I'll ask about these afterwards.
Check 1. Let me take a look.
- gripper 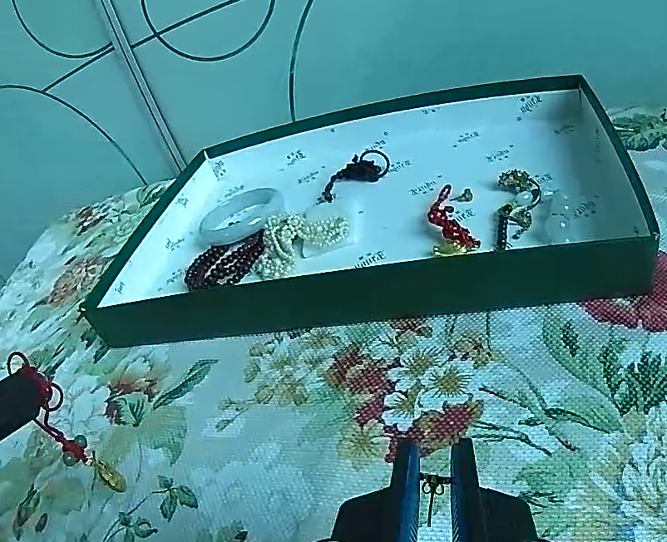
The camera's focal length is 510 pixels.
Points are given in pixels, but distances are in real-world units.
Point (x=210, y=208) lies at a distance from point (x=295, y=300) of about 8 in.
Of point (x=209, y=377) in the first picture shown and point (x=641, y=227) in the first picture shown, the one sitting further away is point (x=209, y=377) in the first picture shown.
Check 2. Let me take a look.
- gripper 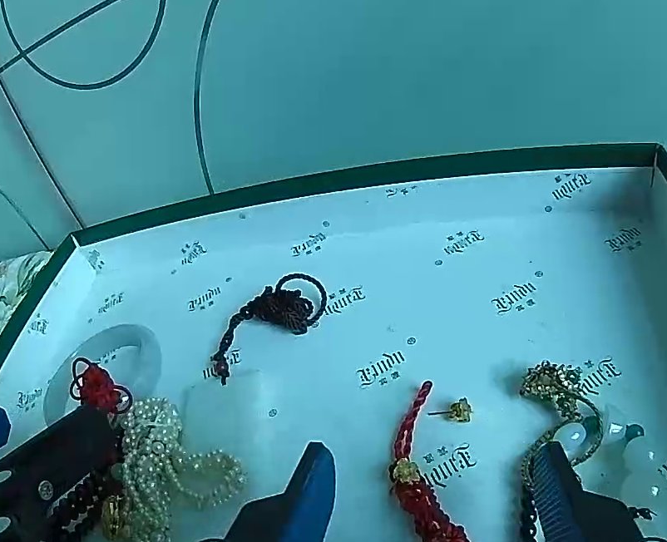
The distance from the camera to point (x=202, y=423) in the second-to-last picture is 10 in.
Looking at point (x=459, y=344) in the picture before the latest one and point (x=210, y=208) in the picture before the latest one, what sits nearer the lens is point (x=459, y=344) in the picture before the latest one.
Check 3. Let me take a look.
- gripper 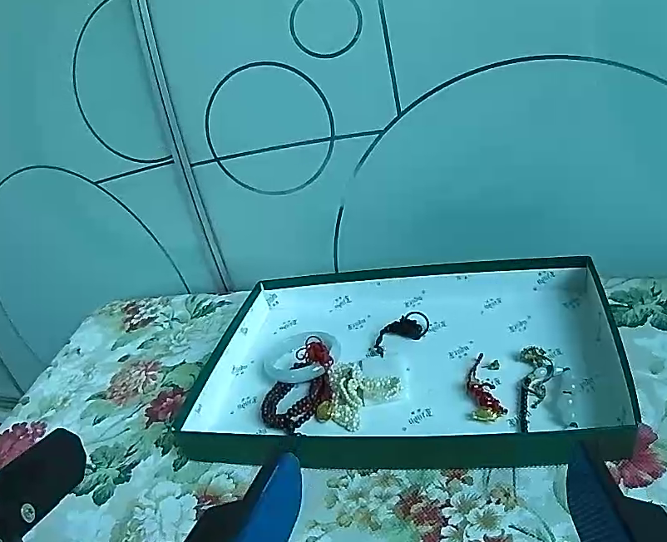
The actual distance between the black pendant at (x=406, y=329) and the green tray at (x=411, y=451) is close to 6 in.
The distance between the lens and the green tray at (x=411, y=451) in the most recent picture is 12 in.
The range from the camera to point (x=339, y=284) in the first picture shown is 9 in.
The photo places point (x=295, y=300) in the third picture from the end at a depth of 10 in.
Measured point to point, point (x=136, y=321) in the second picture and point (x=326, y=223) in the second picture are 4 in apart.
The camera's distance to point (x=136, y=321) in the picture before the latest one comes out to 10 in.
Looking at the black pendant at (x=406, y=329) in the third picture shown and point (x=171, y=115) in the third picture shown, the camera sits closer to the black pendant at (x=406, y=329) in the third picture shown.
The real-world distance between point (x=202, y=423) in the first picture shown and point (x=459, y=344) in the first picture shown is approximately 5 in.
